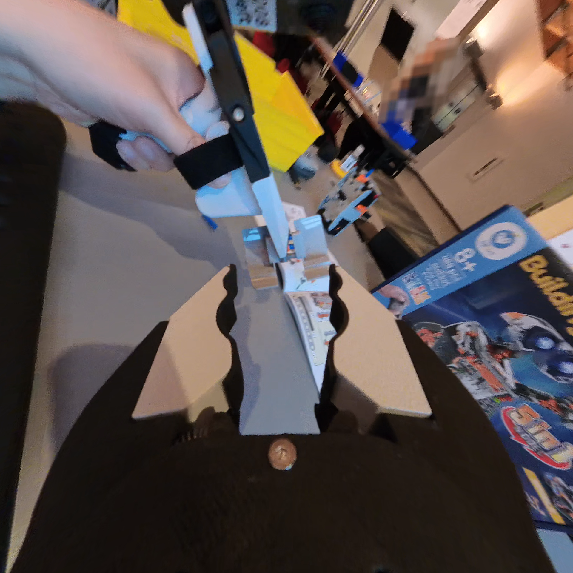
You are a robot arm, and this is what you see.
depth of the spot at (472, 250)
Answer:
About 31.6 centimeters
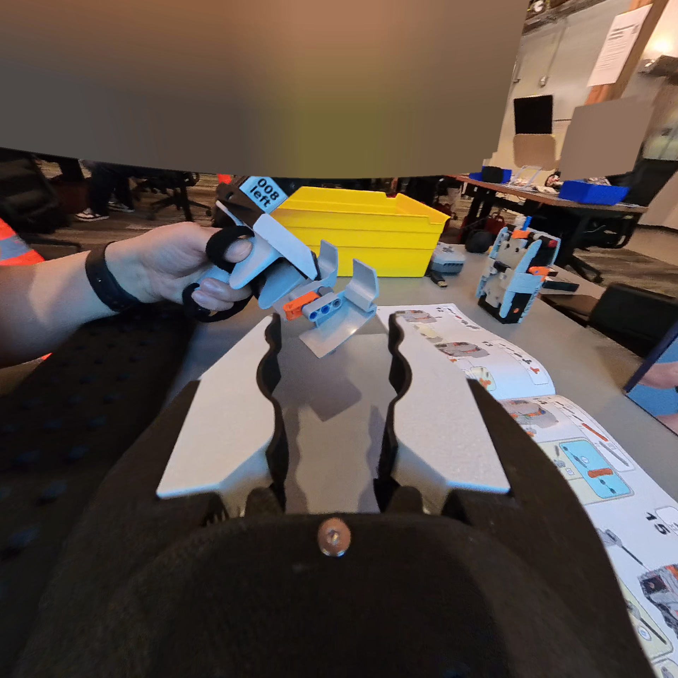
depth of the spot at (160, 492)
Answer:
About 6.1 centimeters
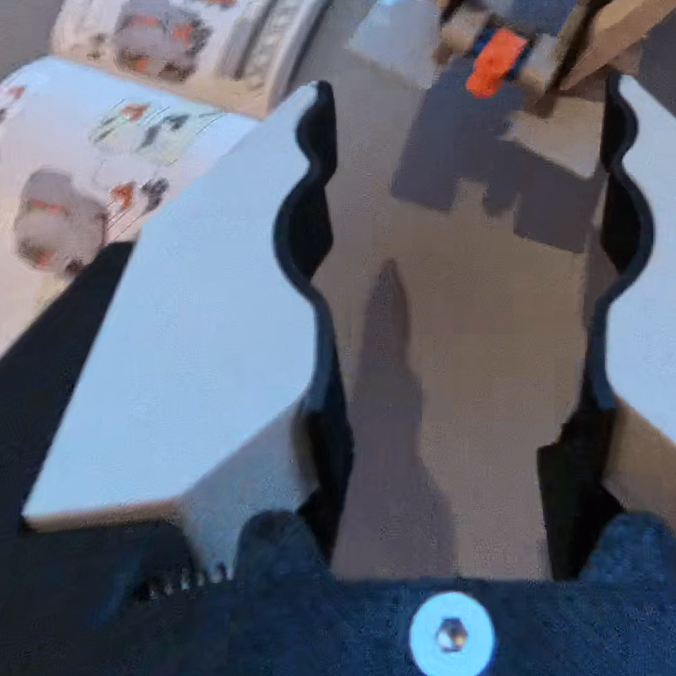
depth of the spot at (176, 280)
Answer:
About 9.2 centimeters
